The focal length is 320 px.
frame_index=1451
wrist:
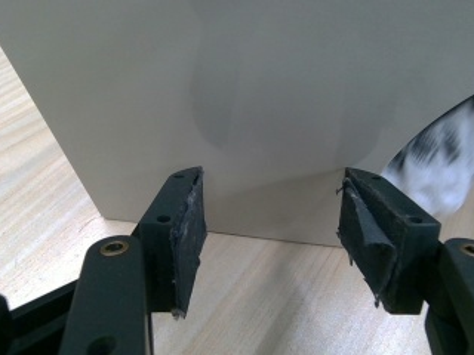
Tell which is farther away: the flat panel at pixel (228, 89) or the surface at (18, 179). the surface at (18, 179)
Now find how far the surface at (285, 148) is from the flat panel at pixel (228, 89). 3.6 cm
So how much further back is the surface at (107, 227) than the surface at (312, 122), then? 6.7 cm
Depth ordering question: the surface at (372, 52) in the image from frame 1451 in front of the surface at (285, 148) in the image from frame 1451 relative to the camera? yes
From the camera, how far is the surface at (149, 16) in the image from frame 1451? 7.0 cm
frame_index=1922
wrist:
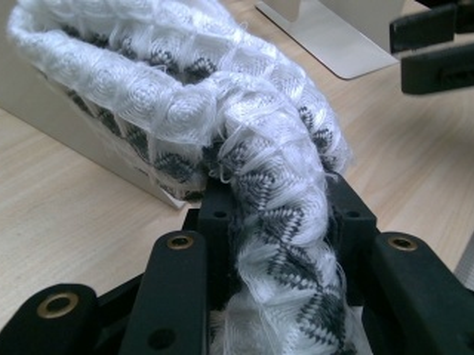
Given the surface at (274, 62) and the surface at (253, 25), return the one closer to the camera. the surface at (274, 62)
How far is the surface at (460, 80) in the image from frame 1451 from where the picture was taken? 8.4 cm
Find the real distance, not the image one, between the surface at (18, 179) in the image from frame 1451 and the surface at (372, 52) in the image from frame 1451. 17.6 cm
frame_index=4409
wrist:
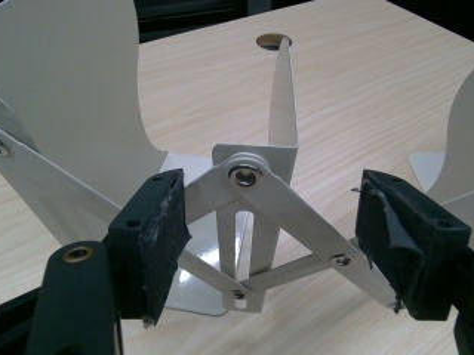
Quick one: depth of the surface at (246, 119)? 33.7 cm
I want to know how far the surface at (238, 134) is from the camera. 32.1 cm
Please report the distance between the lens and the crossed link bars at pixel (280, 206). 8.9 cm
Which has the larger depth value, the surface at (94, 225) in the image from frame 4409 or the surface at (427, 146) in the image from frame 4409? the surface at (427, 146) in the image from frame 4409
